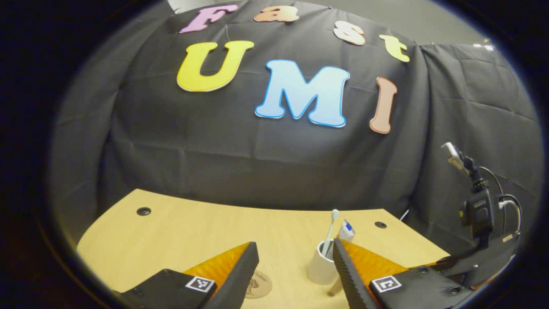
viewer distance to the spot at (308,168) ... 77.7 centimeters.
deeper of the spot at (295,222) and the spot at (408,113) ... The spot at (408,113).
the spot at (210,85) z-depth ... 68.9 centimeters.
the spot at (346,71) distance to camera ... 72.1 centimeters.
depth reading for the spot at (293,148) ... 76.1 centimeters.
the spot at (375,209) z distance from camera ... 74.1 centimeters.
